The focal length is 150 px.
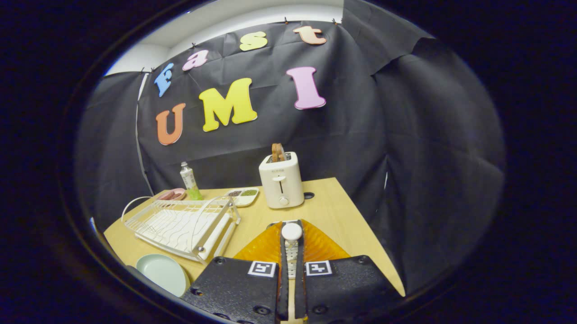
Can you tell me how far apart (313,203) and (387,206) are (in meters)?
0.63

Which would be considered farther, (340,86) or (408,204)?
(340,86)

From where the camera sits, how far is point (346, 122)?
2.321 ft

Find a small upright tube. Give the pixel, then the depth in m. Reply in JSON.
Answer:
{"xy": [190, 181], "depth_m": 0.523}

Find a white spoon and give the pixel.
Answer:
(292, 232)

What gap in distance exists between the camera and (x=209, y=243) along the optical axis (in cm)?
26.7

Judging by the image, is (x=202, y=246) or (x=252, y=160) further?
(x=252, y=160)

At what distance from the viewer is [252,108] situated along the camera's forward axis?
70.0 cm

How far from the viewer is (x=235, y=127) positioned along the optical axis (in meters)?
0.72

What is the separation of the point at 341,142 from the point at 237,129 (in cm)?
56.6

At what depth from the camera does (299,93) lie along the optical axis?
0.68 m

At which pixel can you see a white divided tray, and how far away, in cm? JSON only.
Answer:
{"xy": [243, 196], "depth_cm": 56.4}

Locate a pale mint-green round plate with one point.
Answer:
(162, 272)

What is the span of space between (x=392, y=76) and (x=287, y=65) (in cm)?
58.1

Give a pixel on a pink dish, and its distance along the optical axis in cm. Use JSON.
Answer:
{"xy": [176, 193], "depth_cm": 62.5}

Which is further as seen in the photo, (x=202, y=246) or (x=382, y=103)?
(x=382, y=103)

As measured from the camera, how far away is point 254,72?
2.120 feet

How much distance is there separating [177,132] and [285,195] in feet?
2.87

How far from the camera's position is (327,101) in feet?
2.25

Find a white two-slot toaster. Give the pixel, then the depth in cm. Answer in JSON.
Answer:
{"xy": [282, 180], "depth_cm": 41.1}

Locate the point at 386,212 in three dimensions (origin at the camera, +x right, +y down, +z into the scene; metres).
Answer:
(0.607, 0.344, 0.749)

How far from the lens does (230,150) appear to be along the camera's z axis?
751 millimetres

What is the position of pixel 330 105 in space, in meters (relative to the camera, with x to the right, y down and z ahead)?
(0.198, -0.370, 0.689)
